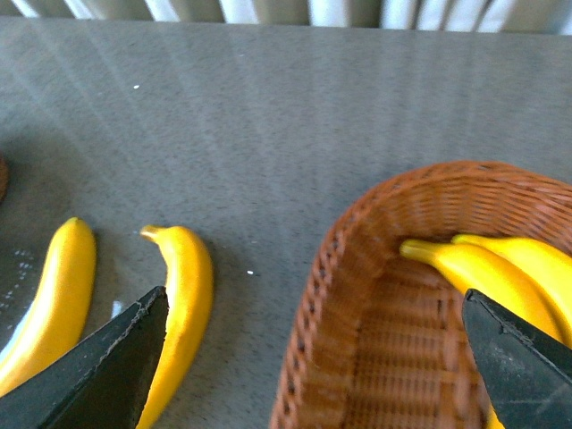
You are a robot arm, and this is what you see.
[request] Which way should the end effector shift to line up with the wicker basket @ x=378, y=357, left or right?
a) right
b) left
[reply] a
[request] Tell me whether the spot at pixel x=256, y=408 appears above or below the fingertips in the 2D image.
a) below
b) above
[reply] a
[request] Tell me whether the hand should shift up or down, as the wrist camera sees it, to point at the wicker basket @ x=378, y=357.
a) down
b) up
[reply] a
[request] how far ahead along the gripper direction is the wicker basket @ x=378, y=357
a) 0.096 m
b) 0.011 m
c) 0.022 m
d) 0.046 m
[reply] a
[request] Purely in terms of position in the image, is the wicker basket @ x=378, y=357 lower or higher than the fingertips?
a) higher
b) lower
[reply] b
